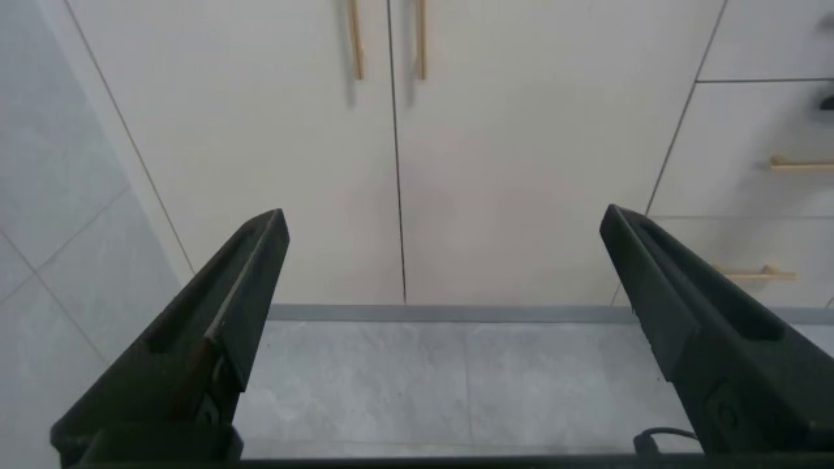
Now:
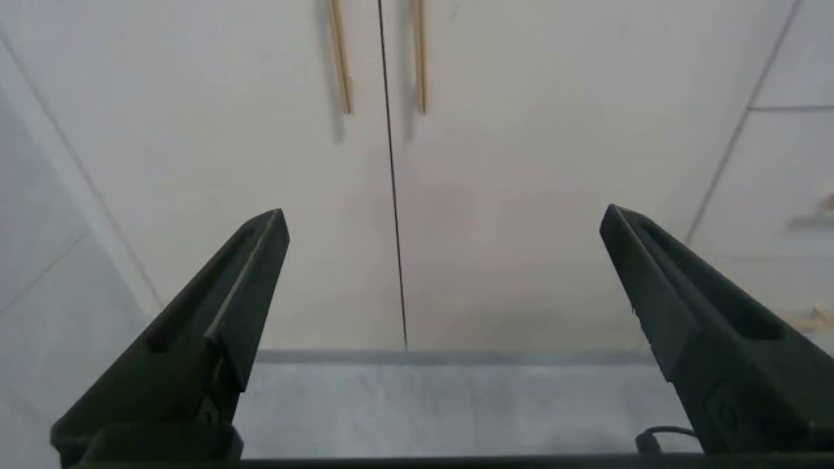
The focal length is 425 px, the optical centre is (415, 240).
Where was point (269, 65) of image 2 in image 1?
[293, 38]
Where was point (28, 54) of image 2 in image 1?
[91, 26]
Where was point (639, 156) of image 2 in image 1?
[606, 122]
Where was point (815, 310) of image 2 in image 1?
[765, 267]
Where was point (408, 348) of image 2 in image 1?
[407, 302]
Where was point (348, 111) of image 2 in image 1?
[359, 78]
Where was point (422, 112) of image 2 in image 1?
[422, 80]
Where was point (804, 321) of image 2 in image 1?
[753, 275]
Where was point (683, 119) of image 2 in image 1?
[642, 88]
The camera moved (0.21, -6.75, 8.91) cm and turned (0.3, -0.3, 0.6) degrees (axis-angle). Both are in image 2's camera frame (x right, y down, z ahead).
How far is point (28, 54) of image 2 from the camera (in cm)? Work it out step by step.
Match in image 1: (91, 26)
Lens distortion: small
Without the rotation = (91, 26) rotated by (-0.3, 0.3, -0.6) degrees = (93, 33)
Shift in x = 93 − 28 = 65 px
Pixels from centre = 93 − 415 = -322 px
Depth = (focal length × move right − pixels from centre × move ahead) ÷ shift = (425 × 0.21 − (-322) × 8.91) ÷ 65 = (89.25 − (-2869.02)) ÷ 65 = 2958.27 ÷ 65 = 45.5 cm
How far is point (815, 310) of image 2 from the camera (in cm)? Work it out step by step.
Match in image 1: (765, 267)
Lens distortion: too large to triangulate
Estimated depth ≈ 68.3 cm
